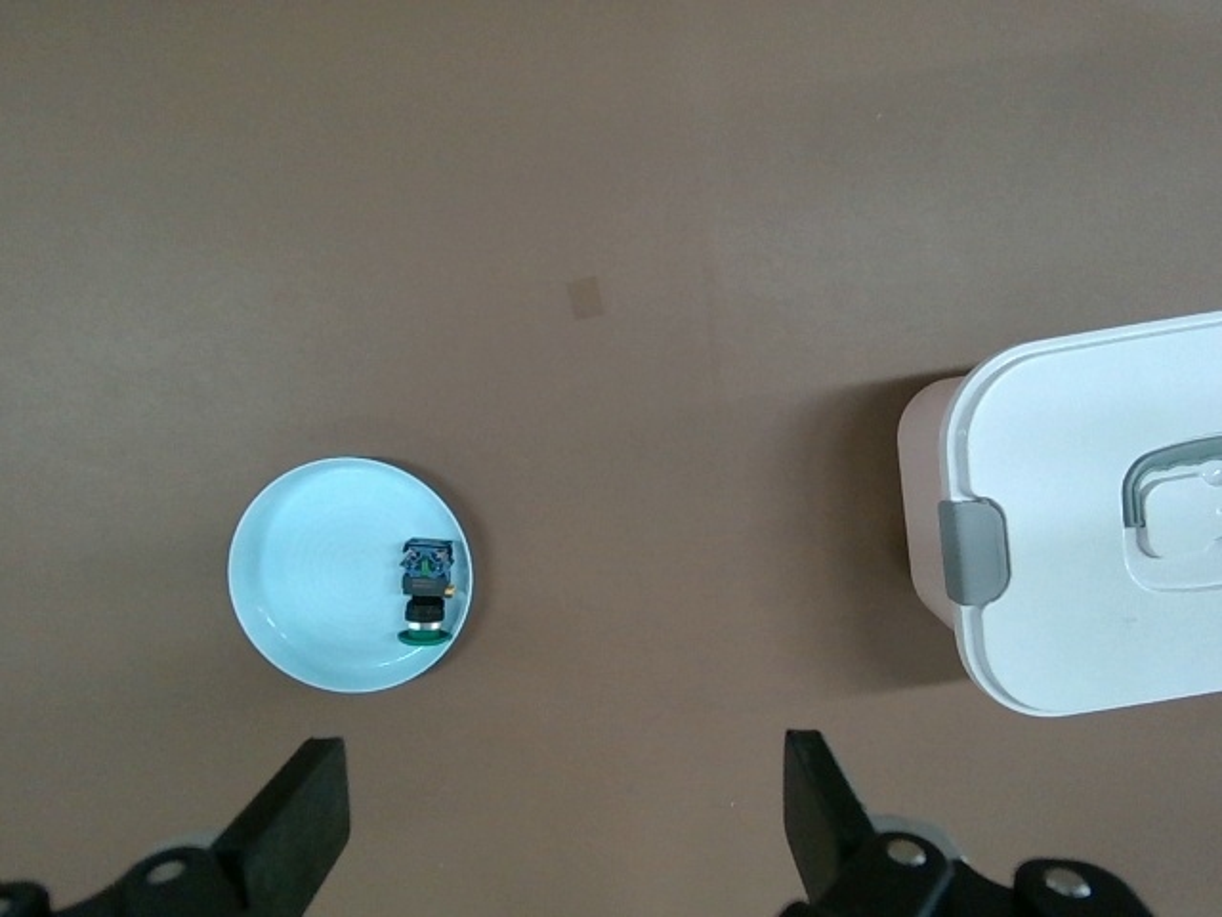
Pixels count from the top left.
What's the distance from my viewpoint to the plate? Give it in millimetres. -> 580 mm
Set the gripper width for the plate: how wide is it? Give it in millimetres. -> 185 mm
